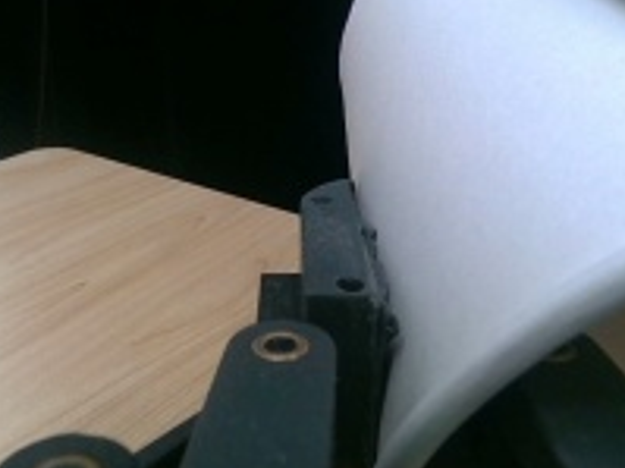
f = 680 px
### Q: distance between the surface at [340, 212] and the cup near [607, 139]? Round it. Reply in plain English.
In the real scene, the surface at [340, 212] and the cup near [607, 139] are separated by 0.05 metres, point to point.

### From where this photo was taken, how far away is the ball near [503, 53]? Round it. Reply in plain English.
The camera can't see the ball from here.

### The surface at [205, 343] from the surface at [337, 265], distance? Round it. Reply in plain English.
The actual distance between the surface at [205, 343] and the surface at [337, 265] is close to 0.23 metres.

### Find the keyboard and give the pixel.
I don't see the keyboard anywhere in the frame.

